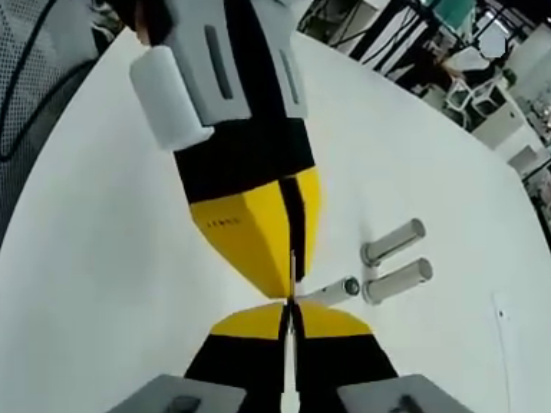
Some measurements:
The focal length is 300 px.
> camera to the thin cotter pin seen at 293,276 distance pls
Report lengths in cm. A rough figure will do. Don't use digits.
eleven centimetres
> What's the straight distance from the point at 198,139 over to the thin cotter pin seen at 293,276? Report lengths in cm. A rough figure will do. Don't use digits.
six centimetres
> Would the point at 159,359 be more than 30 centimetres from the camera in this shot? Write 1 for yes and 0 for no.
0
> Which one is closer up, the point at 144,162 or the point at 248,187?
the point at 248,187
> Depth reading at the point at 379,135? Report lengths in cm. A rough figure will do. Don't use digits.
forty-one centimetres
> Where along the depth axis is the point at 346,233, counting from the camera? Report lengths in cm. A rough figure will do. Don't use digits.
twenty-eight centimetres
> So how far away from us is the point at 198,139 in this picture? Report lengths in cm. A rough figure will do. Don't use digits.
eight centimetres
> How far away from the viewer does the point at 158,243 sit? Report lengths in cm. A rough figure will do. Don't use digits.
nineteen centimetres
